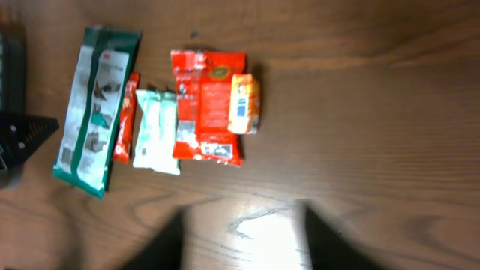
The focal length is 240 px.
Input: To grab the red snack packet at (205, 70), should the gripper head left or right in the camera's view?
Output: left
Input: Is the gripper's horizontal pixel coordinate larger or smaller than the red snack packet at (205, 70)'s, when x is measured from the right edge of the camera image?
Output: smaller
